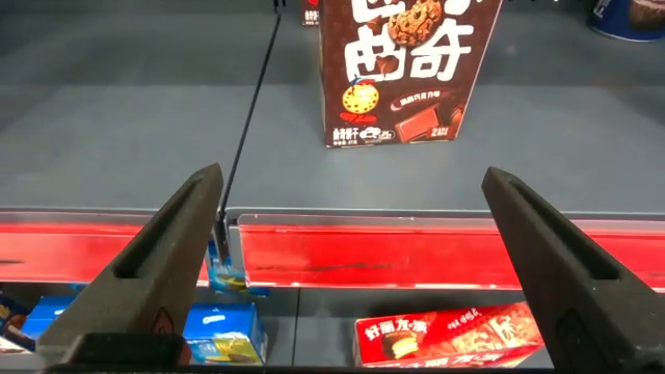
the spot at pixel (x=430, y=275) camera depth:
20.3 centimetres
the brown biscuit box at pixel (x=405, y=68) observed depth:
19.7 centimetres
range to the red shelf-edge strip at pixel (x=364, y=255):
19.8 centimetres
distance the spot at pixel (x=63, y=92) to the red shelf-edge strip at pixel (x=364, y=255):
28.8 centimetres
